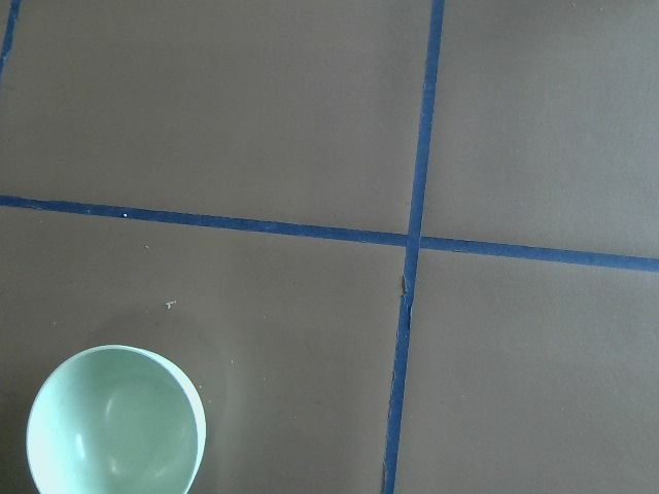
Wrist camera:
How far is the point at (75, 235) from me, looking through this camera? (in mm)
Roughly 422 mm.
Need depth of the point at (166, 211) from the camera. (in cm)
The depth is 41.4 cm.
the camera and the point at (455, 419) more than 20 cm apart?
Yep.
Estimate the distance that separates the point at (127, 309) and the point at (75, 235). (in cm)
~8.2 cm
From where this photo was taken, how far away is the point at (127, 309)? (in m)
It's roughly 0.410 m from the lens.
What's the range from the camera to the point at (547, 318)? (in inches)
Somewhere near 14.5 in.
